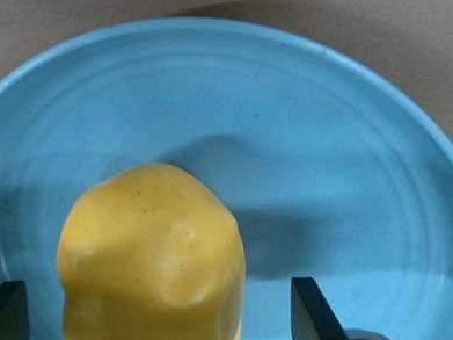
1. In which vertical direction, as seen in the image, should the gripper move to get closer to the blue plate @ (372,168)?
Up
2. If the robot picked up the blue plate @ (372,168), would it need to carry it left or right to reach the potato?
Left
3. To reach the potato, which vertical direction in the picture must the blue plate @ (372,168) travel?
Down
